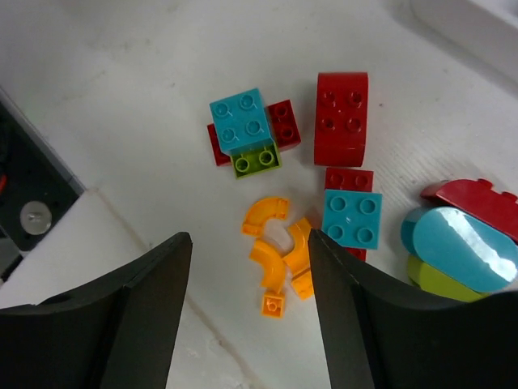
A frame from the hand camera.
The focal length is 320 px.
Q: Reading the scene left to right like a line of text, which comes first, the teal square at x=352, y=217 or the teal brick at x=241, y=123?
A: the teal brick
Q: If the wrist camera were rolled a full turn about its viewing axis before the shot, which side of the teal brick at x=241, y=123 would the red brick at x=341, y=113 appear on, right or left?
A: right
